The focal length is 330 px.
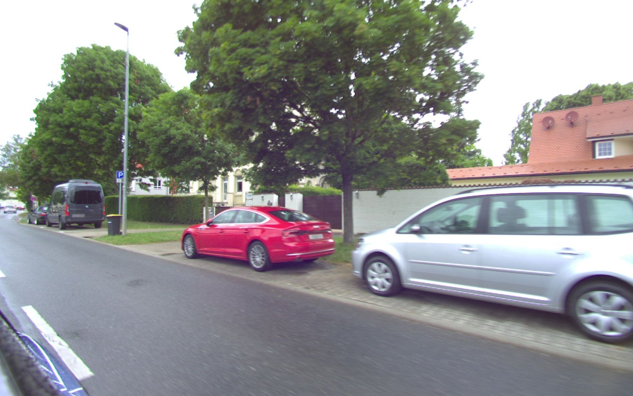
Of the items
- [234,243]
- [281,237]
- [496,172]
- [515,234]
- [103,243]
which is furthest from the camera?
[496,172]

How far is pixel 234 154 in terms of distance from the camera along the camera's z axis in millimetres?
14994

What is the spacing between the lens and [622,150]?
21.8 metres

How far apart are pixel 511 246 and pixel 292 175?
621 cm

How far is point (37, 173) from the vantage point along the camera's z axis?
98.6 feet

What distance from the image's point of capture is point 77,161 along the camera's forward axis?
21.5 metres

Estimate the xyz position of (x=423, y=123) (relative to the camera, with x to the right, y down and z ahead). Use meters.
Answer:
(3.24, -2.21, 10.11)

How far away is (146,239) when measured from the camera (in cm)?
1300

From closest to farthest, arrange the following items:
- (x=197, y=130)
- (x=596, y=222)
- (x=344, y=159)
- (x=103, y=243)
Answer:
(x=596, y=222), (x=344, y=159), (x=103, y=243), (x=197, y=130)

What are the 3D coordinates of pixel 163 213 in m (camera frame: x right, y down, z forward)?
(-12.80, 1.22, 27.45)

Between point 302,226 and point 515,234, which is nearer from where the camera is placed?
point 515,234

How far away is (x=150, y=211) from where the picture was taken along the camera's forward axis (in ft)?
95.0

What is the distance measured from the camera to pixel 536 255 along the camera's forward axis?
3.81m

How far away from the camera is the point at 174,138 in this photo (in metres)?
14.0

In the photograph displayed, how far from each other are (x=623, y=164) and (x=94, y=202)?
103 ft

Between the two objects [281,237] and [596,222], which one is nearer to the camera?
[596,222]

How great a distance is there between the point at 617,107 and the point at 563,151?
185 inches

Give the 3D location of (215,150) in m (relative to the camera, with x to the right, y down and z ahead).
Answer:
(-4.49, -2.04, 14.65)

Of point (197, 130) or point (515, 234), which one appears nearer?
point (515, 234)

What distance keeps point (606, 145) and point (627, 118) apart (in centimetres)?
229

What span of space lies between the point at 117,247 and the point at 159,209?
18.0 meters

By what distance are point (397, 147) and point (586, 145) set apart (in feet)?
74.1

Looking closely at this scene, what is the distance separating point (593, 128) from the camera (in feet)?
76.9
